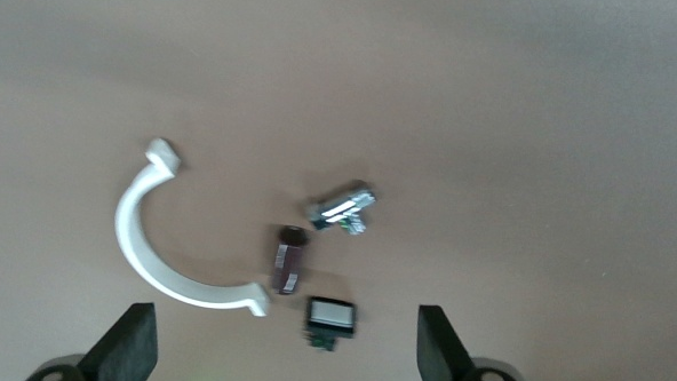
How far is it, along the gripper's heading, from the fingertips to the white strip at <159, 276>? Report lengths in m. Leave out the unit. 0.266
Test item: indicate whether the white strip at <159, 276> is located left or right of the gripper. left
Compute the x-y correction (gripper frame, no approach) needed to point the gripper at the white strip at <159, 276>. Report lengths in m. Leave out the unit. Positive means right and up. (-0.143, -0.074)
